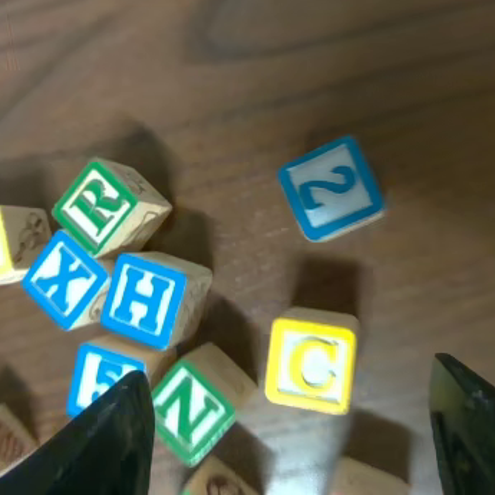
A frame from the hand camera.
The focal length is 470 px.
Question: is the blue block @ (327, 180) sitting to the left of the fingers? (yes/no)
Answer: No

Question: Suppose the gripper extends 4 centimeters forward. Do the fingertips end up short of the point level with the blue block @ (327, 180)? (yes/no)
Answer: Yes

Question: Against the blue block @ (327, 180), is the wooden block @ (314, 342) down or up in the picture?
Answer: Down

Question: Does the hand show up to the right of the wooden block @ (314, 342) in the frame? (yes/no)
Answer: No

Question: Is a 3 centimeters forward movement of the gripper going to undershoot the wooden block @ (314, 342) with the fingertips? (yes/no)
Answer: Yes

